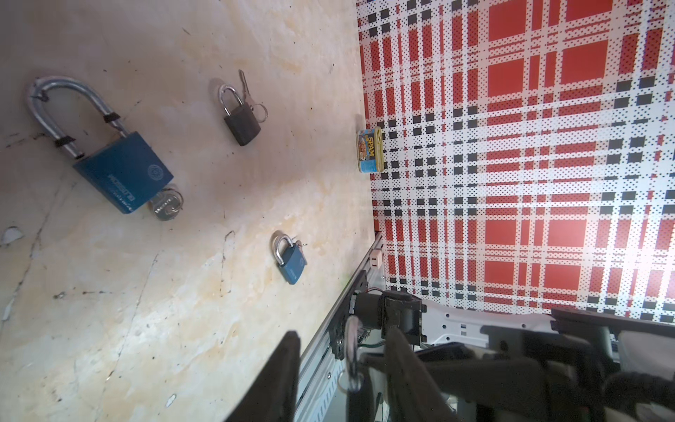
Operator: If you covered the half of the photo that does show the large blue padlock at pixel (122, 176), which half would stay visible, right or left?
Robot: right
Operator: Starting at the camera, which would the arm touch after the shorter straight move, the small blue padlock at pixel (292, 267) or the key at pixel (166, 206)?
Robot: the key
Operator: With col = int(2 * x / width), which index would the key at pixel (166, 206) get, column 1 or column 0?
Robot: column 0
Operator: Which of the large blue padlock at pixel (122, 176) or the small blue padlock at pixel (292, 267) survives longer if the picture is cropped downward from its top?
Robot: the small blue padlock
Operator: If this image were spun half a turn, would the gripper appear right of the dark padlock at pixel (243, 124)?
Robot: no
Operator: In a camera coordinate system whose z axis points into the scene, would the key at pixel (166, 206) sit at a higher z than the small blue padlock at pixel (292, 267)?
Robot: no
